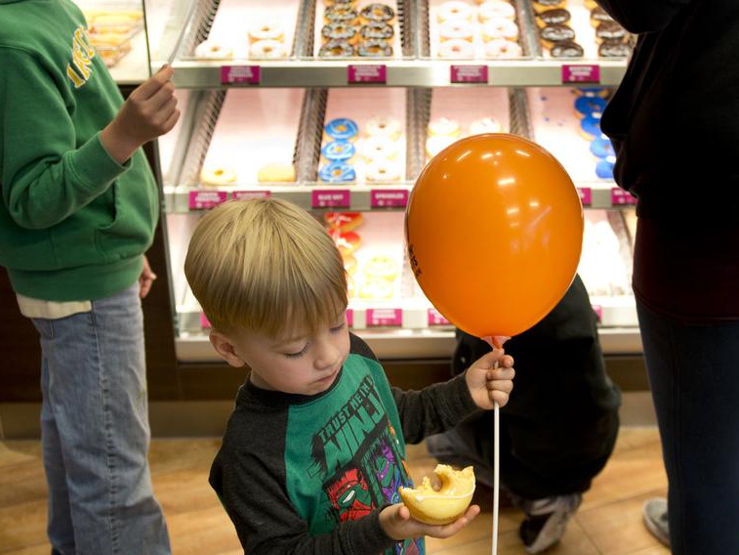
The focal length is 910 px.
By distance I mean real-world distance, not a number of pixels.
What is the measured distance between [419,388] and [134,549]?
1.00 m

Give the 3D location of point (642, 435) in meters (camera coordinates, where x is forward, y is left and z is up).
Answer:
(2.84, -0.85, -0.49)

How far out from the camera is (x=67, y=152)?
157 cm

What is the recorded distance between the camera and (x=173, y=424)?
2.84 m

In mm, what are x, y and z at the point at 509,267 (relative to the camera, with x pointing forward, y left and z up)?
(1240, -190, 14)

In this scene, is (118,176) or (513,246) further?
(118,176)

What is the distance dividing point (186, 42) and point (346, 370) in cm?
146

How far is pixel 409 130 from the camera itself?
280 centimetres

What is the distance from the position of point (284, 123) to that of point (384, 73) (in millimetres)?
527

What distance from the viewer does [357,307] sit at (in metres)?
2.62

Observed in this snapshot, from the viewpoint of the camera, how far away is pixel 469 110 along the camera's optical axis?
2.80 meters

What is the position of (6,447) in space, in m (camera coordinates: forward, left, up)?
(2.84, 1.14, -0.53)

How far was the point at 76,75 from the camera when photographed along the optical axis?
1.65 m

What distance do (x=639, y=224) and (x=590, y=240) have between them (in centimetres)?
113

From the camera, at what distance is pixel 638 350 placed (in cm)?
273

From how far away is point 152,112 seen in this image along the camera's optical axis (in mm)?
1489

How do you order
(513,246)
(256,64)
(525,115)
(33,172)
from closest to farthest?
(513,246), (33,172), (256,64), (525,115)

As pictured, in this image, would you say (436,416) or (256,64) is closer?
(436,416)

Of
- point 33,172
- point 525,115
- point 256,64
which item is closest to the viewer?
point 33,172

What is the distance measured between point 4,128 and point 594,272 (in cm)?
175

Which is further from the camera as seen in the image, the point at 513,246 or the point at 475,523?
the point at 475,523

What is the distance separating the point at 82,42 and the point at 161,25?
75 centimetres

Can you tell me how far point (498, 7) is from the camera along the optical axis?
8.92ft
